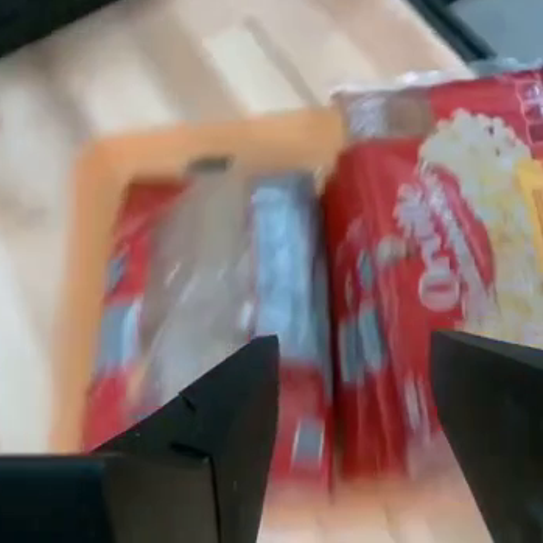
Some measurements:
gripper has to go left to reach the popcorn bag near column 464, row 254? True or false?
False.
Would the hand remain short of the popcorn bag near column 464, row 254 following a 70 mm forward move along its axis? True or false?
True.
